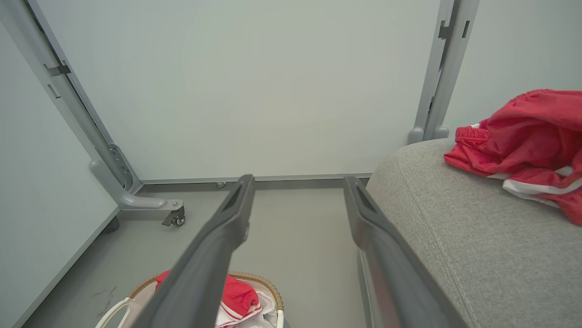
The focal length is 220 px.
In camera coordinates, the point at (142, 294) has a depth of 40.8 cm.
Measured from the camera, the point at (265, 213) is 72.8 cm away.
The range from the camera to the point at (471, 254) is 20.8 cm.
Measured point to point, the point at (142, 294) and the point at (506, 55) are 94.8 cm apart.
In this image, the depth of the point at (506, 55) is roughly 50.3 cm.
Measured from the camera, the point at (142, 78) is 59.8 cm away.
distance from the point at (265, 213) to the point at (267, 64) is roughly 44.7 cm
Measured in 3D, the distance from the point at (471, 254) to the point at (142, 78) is 76.8 cm.
